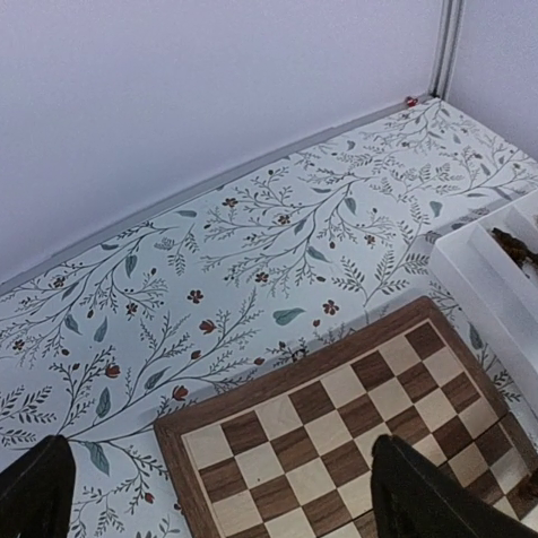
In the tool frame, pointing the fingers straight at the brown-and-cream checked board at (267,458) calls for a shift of 36mm to the right and 168mm down.
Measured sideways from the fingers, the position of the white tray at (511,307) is 322mm to the right.
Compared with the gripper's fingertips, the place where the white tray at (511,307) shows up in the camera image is higher.
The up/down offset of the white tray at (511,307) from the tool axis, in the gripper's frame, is 103mm down.
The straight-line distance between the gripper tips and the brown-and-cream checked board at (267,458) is 211mm.
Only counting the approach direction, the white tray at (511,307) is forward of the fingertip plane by 228mm.
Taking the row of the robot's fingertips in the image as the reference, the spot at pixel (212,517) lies below it.
